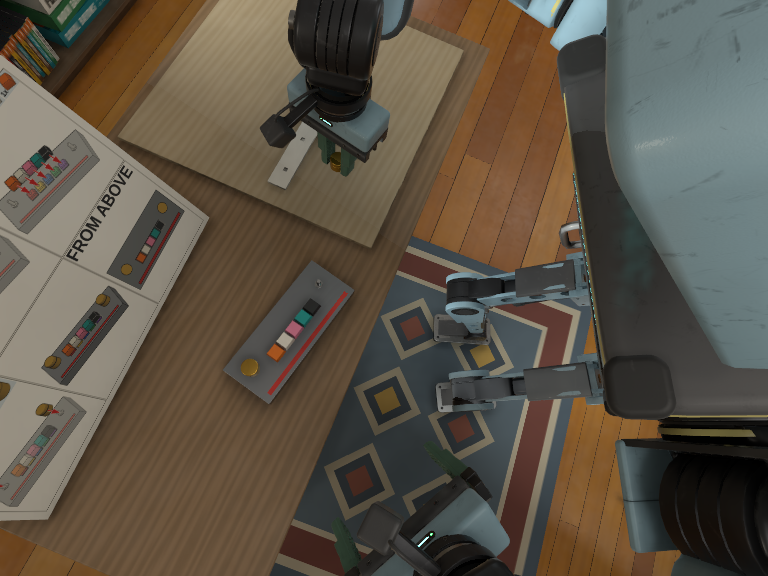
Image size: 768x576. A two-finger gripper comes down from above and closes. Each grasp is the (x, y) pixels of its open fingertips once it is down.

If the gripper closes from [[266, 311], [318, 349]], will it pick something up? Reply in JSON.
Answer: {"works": true}

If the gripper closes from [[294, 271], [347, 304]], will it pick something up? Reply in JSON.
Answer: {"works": false, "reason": "off_balance"}

